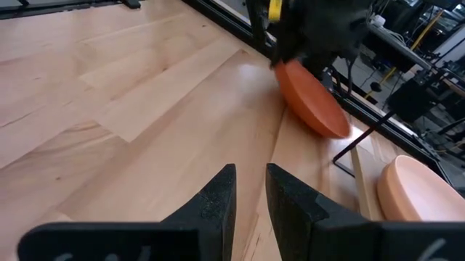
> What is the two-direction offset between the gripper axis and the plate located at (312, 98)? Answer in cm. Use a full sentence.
The in-plane displacement from the gripper axis to the plate located at (312, 98) amounts to 15.4 centimeters to the right and 4.7 centimeters down.
